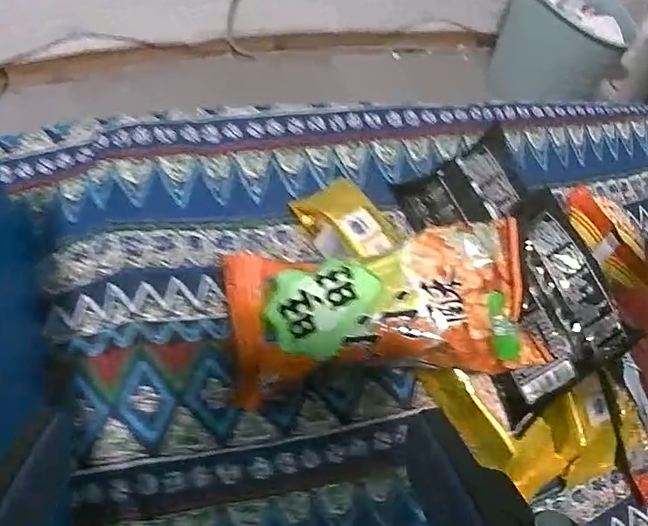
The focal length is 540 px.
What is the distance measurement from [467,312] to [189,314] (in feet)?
0.464

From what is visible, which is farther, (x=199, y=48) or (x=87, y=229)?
(x=199, y=48)

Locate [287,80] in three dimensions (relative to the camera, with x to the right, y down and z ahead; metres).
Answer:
(-0.058, -0.321, 0.910)

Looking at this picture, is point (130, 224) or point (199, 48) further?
point (199, 48)

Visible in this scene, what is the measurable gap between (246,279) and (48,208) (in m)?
0.132

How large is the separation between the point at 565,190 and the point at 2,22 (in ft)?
2.753

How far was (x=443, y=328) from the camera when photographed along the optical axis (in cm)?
23.7

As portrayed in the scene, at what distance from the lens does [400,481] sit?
0.273 metres

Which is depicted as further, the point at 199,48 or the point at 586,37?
the point at 199,48

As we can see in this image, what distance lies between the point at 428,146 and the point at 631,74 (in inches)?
38.36

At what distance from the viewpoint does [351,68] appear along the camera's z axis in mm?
957

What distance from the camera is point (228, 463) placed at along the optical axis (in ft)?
0.809

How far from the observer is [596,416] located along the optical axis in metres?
0.288

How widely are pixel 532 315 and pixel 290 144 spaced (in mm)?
184

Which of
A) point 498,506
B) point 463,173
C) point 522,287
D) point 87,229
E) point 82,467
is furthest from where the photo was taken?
point 463,173

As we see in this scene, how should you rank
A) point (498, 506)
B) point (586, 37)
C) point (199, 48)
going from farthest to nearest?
point (199, 48), point (586, 37), point (498, 506)

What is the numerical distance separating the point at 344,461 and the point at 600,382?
0.554 feet

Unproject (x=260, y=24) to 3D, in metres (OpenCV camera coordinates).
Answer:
(-0.102, -0.426, 0.891)

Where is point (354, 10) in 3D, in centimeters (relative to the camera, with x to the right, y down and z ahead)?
(7.0, -46.4, 91.5)

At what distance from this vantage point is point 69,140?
31.3cm

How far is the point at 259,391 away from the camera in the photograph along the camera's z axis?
263 millimetres

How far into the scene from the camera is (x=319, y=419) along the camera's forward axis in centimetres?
27.7

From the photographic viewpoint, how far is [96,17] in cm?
76.6
